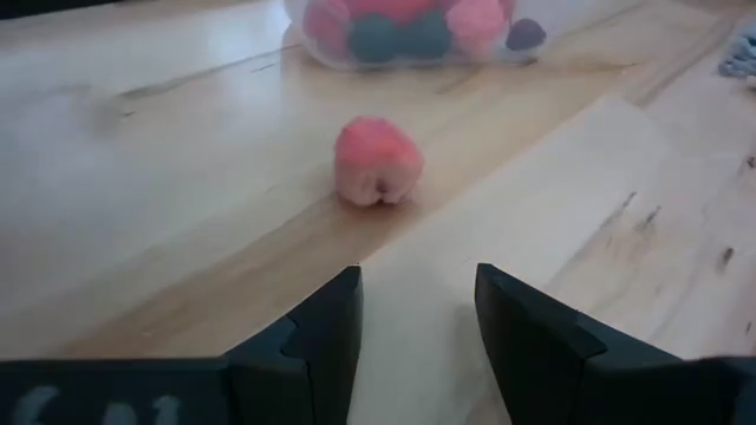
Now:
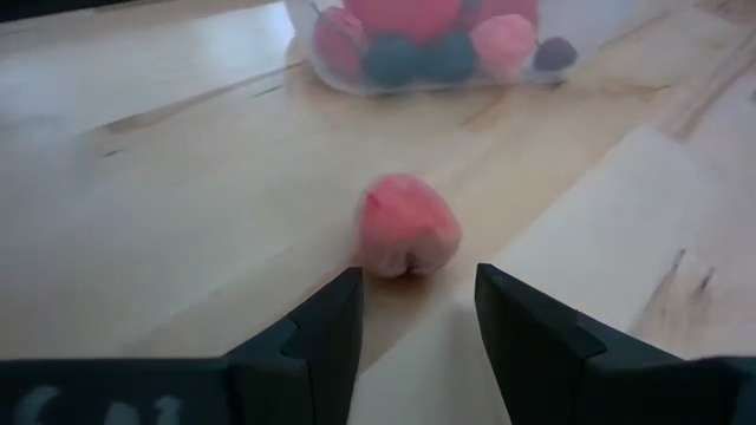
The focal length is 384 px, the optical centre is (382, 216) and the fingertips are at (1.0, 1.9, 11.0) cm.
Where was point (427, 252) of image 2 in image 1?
[394, 177]
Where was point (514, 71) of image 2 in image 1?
[486, 48]
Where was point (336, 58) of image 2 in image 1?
[324, 37]
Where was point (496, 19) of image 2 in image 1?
[470, 1]
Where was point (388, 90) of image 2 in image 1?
[372, 65]
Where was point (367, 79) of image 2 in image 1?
[353, 55]
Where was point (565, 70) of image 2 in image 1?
[535, 49]
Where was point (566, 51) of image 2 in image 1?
[535, 30]
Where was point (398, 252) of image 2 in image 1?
[369, 178]
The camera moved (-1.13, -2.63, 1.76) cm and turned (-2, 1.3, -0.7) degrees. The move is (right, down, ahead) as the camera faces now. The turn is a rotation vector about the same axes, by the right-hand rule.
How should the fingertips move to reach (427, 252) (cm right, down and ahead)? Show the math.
Match in image 1: (394, 177)
Lens distortion: small
Corrected for the turn = (394, 177) rotated by (2, -1.3, 0.7) degrees = (386, 164)
Parallax in y = 164 − 252 = -88 px
Pixels from centre = 164 − 216 = -52 px
Depth = (focal length × move down − pixels from centre × move ahead) ÷ parallax = (384 × (-2.63) − (-52) × 1.76) ÷ (-88) = (-1009.92 − (-91.52)) ÷ (-88) = -918.4 ÷ (-88) = 10.4 cm
Right of the camera = (x − centre x) × depth ÷ focal length = (427 − 382) × 10.4 ÷ 384 = 1.2 cm
Down from the camera = (y − centre y) × depth ÷ focal length = (252 − 216) × 10.4 ÷ 384 = 1.0 cm
Offset = (right, down, depth) − fingertips = (1.2, 1.0, 10.4) − (1.0, 1.9, 11.0) = (0.2, -0.9, -0.6) cm
Would the fingertips close on that exact spot? maybe
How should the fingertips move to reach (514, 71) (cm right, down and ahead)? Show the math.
Match in image 1: (486, 48)
Lens distortion: small
Corrected for the turn = (486, 48) rotated by (2, -1.3, 0.7) degrees = (480, 34)
Parallax in y = 34 − 71 = -37 px
Pixels from centre = 34 − 216 = -182 px
Depth = (focal length × move down − pixels from centre × move ahead) ÷ parallax = (384 × (-2.63) − (-182) × 1.76) ÷ (-37) = (-1009.92 − (-320.32)) ÷ (-37) = -689.6 ÷ (-37) = 18.6 cm
Right of the camera = (x − centre x) × depth ÷ focal length = (514 − 382) × 18.6 ÷ 384 = 6.4 cm
Down from the camera = (y − centre y) × depth ÷ focal length = (71 − 216) × 18.6 ÷ 384 = -7.0 cm
Offset = (right, down, depth) − fingertips = (6.4, -7.0, 18.6) − (1.0, 1.9, 11.0) = (5.4, -8.9, 7.6) cm
Would the fingertips close on that exact spot? no
